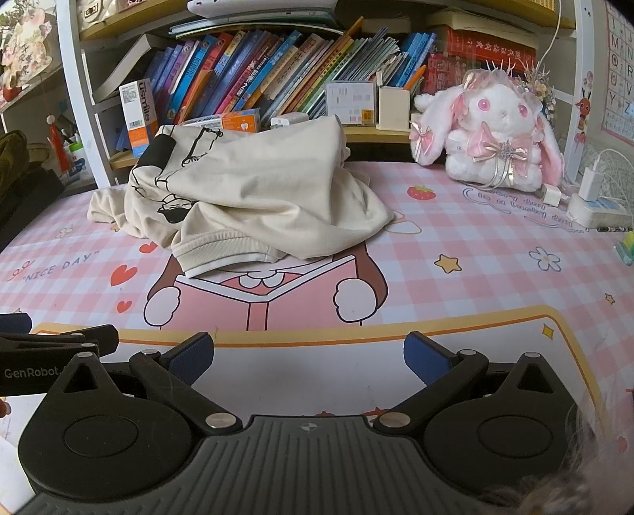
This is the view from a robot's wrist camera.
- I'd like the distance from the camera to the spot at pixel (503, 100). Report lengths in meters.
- 0.283 meters
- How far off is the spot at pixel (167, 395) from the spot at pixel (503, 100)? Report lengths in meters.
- 0.443 meters
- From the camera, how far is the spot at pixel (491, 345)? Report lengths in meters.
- 0.173 meters
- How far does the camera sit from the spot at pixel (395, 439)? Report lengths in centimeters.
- 4.9 centimeters
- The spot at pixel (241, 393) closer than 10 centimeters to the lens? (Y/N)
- N
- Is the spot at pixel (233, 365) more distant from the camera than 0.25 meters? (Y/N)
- N
